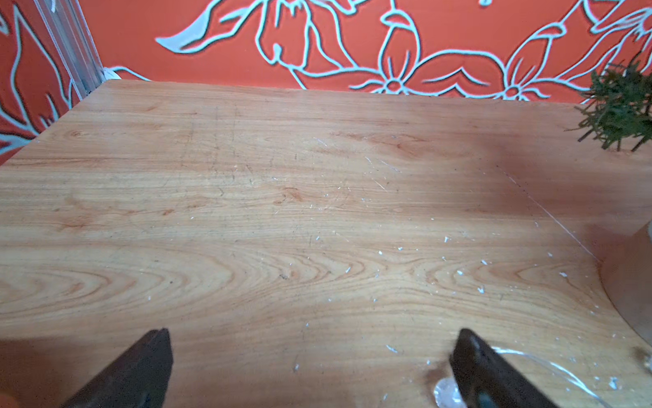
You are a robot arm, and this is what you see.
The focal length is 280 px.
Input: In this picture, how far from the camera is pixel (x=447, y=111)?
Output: Around 17.4 inches.
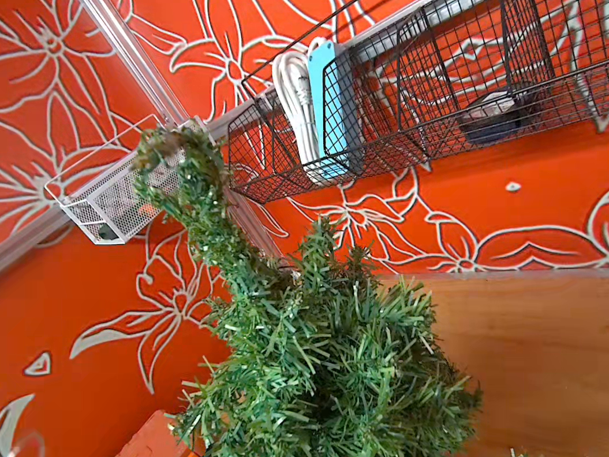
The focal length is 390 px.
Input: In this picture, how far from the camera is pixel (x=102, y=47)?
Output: Around 33.1 inches.
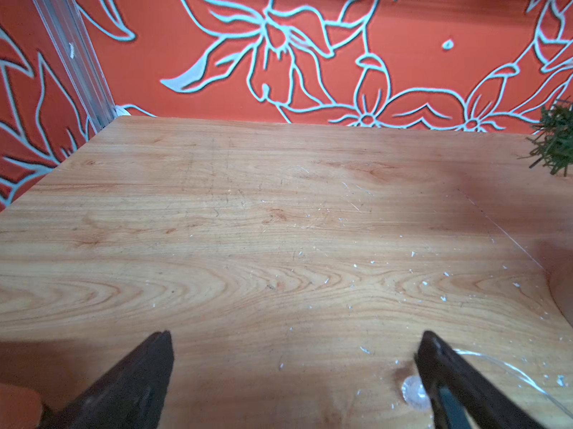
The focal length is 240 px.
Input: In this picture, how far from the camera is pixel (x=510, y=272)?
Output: Around 8.9 inches.
